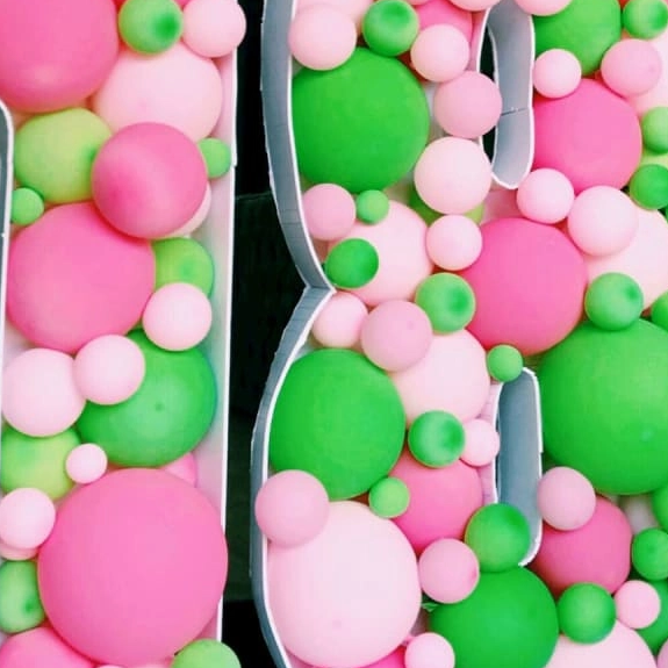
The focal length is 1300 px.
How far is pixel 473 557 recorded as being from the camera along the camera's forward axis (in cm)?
168

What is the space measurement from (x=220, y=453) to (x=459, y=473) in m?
0.33

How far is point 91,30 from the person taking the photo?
1.51 meters

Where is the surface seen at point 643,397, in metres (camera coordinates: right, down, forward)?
(0.41, 0.08, 1.72)

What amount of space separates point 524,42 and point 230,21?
447 millimetres

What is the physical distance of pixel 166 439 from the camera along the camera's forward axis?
1562mm

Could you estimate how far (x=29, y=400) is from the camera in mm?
1509

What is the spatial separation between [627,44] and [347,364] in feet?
1.95

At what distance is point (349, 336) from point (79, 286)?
0.36 metres

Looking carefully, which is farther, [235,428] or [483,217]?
[235,428]

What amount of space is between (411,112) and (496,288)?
0.85 feet

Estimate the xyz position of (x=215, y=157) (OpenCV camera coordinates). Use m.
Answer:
(-0.15, -0.22, 1.60)

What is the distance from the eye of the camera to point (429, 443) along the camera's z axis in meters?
1.66

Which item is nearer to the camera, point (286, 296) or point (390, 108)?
point (390, 108)

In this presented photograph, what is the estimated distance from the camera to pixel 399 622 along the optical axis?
1637 millimetres

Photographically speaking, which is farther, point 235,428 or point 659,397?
point 235,428

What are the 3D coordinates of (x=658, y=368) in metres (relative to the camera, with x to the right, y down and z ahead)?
(0.43, 0.05, 1.74)

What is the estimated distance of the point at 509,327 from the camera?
5.66 feet

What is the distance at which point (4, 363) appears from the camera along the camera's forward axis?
154 centimetres

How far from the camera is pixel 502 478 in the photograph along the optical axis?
185 centimetres

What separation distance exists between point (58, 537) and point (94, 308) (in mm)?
273
